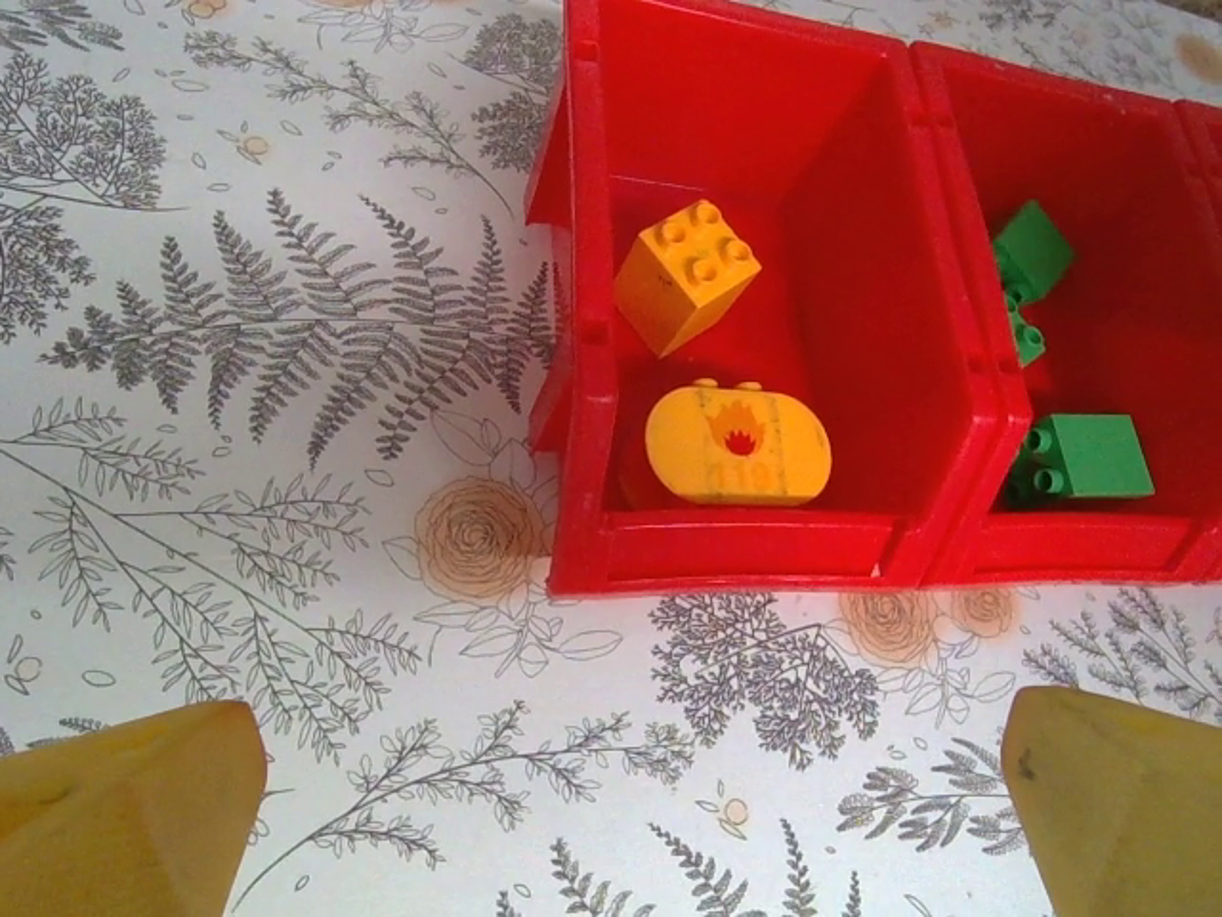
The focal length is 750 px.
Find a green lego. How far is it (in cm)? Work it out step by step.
Location: (1033, 253)
Edge pixels: (1004, 230), (1057, 283)
Size in the image = sqrt((1057 - 1004)**2 + (283 - 230)**2) = 75 px
Real size ~ 3.2 cm
Depth = focal length * real size / size in the image = 750 * 3.2 / 75 = 32.0 cm
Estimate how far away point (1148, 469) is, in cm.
28.1
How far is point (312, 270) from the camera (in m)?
0.251
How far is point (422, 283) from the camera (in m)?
0.260
